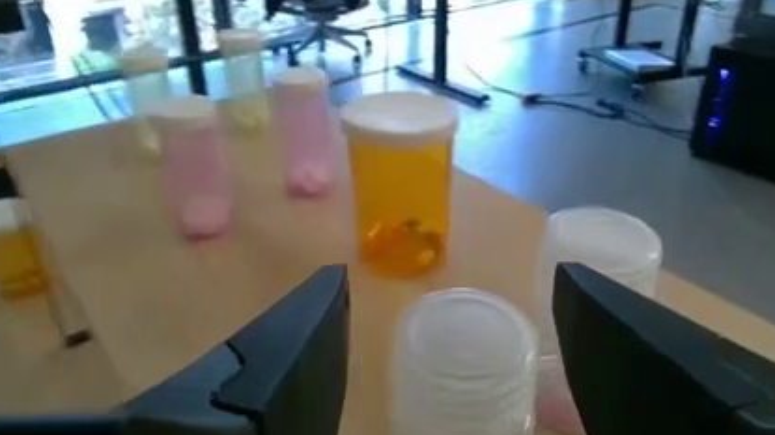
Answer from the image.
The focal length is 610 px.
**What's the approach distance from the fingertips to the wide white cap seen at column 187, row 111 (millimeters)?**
149 mm.

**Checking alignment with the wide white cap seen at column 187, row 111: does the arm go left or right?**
Left.

